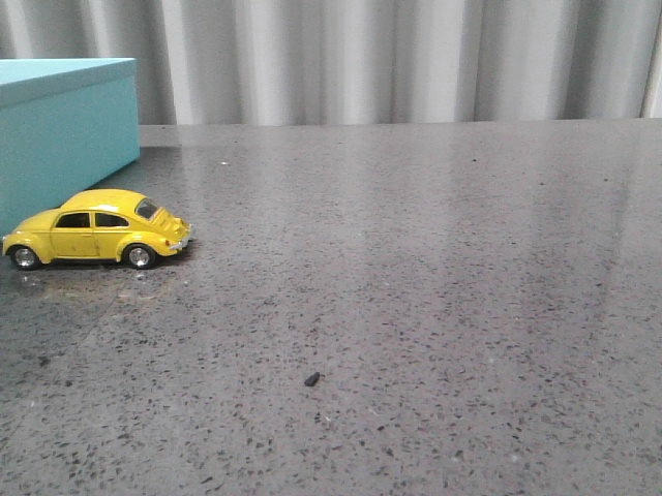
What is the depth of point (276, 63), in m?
0.694
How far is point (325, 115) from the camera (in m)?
0.801
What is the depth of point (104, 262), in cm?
30.6
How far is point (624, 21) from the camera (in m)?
0.679
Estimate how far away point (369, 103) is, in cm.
71.3
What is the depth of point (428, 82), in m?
0.721
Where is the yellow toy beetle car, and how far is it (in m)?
(99, 224), 0.301 m
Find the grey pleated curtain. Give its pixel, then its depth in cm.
(199, 61), 70.8 cm
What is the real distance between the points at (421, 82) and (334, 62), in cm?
13.1
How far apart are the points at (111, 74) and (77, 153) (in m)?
0.092
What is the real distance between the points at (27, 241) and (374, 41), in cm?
53.3
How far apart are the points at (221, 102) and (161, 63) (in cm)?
13.4
